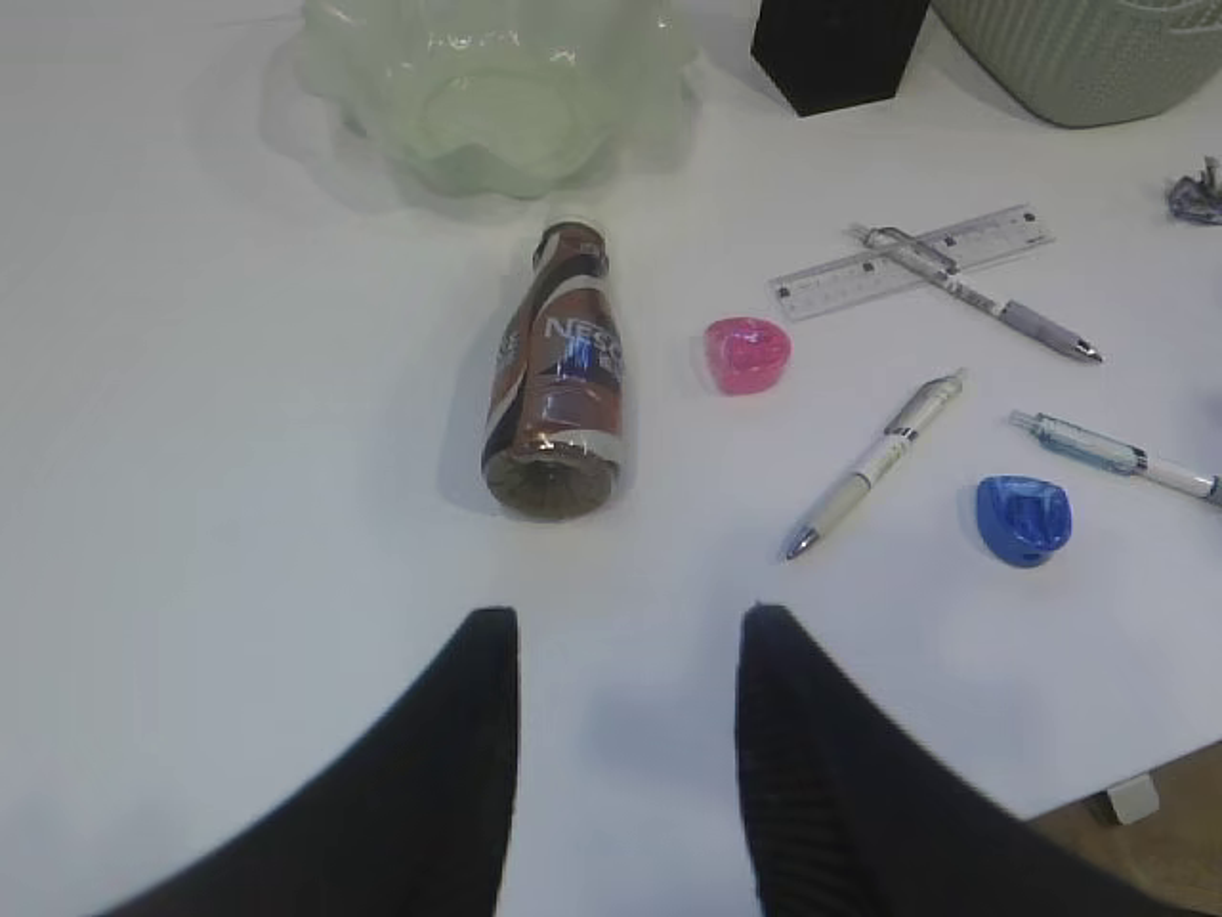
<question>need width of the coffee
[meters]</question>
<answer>0.056 meters.</answer>
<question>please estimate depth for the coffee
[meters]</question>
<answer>0.390 meters.</answer>
